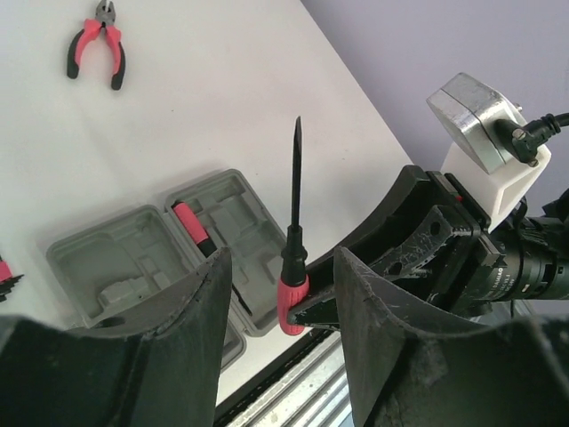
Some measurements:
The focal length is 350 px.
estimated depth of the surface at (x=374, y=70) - 816 millimeters
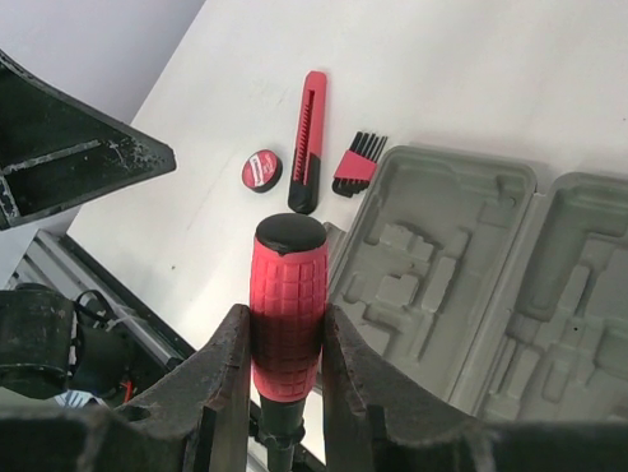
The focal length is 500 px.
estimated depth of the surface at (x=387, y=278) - 372 millimeters
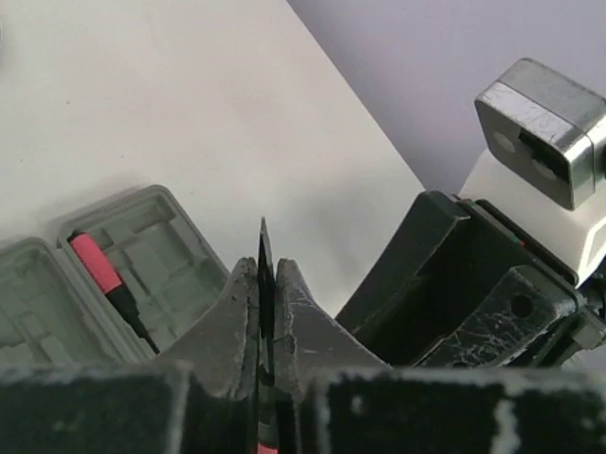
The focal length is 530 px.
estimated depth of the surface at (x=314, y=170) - 689 millimeters
